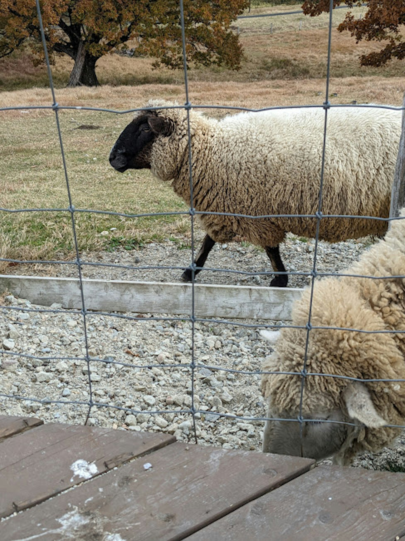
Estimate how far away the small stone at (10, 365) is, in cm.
368.9
